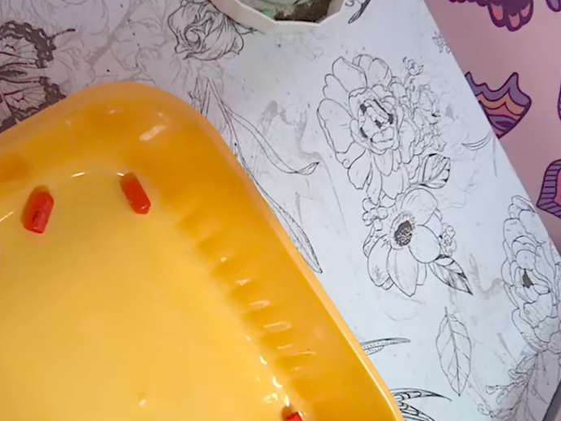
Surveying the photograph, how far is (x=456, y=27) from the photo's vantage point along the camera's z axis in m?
0.57

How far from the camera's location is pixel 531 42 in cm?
53.1

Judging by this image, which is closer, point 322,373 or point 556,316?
point 322,373

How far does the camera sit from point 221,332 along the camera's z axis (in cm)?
30.6

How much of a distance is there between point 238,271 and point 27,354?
112 millimetres

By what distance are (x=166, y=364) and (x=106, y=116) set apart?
12.2cm

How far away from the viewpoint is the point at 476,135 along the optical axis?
0.51 m

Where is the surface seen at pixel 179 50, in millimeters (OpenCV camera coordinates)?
(-63, -91, 339)

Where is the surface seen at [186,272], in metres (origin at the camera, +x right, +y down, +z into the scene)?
(-0.053, 0.033, 0.302)

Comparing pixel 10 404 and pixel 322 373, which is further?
pixel 322 373

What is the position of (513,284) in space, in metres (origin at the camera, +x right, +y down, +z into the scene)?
(0.202, 0.062, 0.487)

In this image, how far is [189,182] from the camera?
283 millimetres

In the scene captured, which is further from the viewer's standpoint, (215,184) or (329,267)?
(329,267)

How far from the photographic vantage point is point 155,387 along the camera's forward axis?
0.28 metres

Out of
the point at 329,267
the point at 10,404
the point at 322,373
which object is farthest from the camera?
the point at 329,267

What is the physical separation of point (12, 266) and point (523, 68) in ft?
1.60

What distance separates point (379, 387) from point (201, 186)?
0.13m

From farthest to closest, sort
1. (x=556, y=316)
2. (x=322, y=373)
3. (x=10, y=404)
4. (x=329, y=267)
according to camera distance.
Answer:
(x=556, y=316)
(x=329, y=267)
(x=322, y=373)
(x=10, y=404)

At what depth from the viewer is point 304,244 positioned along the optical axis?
36.2 centimetres

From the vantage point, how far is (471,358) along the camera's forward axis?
1.417 ft

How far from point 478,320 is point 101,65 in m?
0.34

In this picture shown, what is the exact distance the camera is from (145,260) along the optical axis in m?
0.29

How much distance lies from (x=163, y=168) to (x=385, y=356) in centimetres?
20.0
